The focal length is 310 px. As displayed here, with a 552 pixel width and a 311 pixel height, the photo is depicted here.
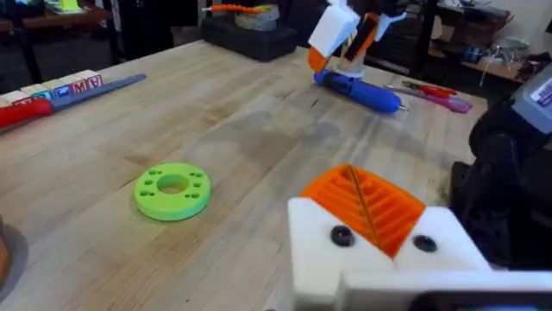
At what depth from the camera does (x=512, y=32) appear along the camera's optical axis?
5.593 ft

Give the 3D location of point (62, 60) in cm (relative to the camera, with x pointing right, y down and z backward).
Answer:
(-182.9, -84.7, -272.2)

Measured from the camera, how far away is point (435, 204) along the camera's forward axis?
0.448m

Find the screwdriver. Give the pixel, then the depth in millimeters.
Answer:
(358, 89), 676 millimeters

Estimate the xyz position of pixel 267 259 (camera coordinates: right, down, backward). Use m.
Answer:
(-0.006, 0.108, -0.336)

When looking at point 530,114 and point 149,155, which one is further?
point 149,155

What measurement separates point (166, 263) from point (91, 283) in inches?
2.63

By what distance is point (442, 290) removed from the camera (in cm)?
8.6

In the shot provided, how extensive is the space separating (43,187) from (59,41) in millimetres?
3469

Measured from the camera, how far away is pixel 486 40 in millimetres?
1662

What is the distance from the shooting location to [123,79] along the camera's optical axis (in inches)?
25.22

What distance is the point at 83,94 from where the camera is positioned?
0.549 metres

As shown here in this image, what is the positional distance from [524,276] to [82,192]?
1.373ft

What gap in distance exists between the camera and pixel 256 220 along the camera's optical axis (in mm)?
378

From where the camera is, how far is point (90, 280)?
29.2 centimetres

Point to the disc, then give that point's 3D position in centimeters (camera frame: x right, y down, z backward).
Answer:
[173, 190], at (-12.7, 4.0, -39.9)

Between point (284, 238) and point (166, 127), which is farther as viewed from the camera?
point (166, 127)

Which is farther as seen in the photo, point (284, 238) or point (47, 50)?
point (47, 50)

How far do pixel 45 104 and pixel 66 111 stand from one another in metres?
0.032
